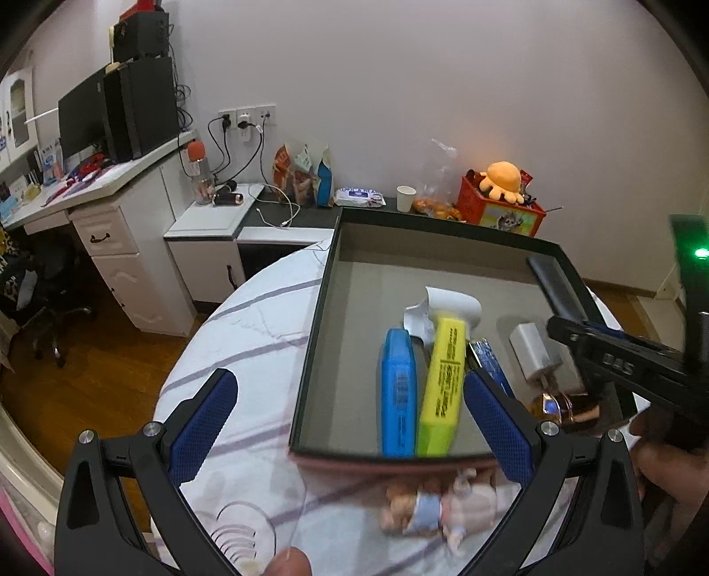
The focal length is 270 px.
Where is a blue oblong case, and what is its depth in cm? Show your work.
Position in the image: (397, 390)
Endpoints: (380, 393), (417, 393)
Apparent span = 417 - 380 = 37 px
True span ≈ 2.6 cm
Depth = focal length * true span / apparent span = 270 * 2.6 / 37 = 19.0 cm
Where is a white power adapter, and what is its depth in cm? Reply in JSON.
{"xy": [534, 349], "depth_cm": 20.0}
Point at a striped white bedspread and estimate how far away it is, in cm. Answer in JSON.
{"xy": [248, 319], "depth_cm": 24.2}
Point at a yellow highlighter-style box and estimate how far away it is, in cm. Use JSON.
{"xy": [443, 385], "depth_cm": 16.8}
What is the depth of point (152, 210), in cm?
74.0
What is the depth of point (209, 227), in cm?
85.5
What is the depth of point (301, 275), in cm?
28.6
